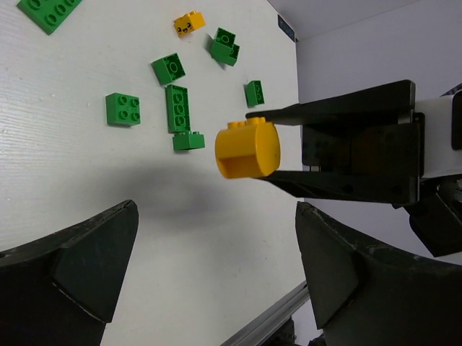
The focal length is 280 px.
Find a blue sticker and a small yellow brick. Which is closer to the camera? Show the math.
Blue sticker: pixel (286, 29), depth ≈ 74.8 cm
Small yellow brick: pixel (189, 24), depth ≈ 40.0 cm
Comparison: 40.0 < 74.8
Closer to the camera: small yellow brick
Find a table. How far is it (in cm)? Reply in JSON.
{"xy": [72, 180], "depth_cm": 28.4}
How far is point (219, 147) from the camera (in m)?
0.21
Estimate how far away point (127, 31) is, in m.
0.34
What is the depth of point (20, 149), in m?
0.25
